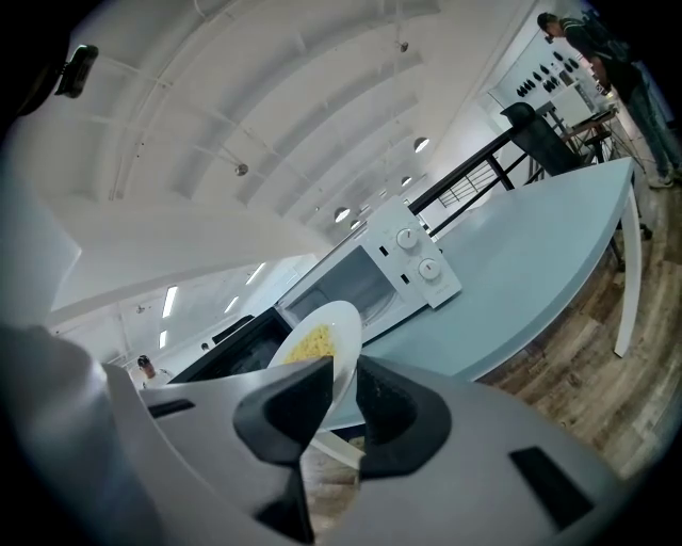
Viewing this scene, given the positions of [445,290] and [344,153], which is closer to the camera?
[445,290]

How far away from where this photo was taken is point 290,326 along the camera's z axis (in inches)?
17.15

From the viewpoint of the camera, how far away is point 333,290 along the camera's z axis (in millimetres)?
700

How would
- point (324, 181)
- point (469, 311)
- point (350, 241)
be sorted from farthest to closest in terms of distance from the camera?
point (324, 181), point (350, 241), point (469, 311)

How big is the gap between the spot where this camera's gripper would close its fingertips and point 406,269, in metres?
0.261

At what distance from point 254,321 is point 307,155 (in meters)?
4.060

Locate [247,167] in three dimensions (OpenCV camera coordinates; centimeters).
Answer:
(-133.1, -150.5, 179.1)

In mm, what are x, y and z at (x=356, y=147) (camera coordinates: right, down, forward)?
(355, -3534, 3722)

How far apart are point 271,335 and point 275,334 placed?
0.042ft

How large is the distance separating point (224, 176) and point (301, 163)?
1.768 metres

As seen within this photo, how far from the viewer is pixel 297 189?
3909 mm

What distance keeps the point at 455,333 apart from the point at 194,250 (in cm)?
315.6

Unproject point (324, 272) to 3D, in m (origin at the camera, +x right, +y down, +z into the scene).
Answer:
(-0.047, -0.009, 0.393)

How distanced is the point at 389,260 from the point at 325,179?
4729 millimetres

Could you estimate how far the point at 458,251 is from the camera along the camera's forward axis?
19.73 inches

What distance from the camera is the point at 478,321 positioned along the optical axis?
0.700ft

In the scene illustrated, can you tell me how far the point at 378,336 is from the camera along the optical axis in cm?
41.9

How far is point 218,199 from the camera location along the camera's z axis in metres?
2.527

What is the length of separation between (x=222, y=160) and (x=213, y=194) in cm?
70.7

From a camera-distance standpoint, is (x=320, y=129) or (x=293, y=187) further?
(x=293, y=187)

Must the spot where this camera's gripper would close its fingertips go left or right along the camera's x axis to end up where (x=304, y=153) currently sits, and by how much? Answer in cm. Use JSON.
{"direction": "left", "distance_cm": 87.5}

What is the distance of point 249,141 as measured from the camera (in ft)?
6.578

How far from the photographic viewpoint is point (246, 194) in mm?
2978

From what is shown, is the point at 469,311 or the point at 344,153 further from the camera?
the point at 344,153

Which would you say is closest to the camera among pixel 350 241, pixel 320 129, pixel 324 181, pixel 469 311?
pixel 469 311

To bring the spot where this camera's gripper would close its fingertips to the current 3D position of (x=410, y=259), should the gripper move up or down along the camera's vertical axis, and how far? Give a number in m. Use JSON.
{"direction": "up", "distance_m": 0.086}

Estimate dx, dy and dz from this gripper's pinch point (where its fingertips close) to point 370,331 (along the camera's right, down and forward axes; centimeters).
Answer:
(7.7, 9.1, 29.9)
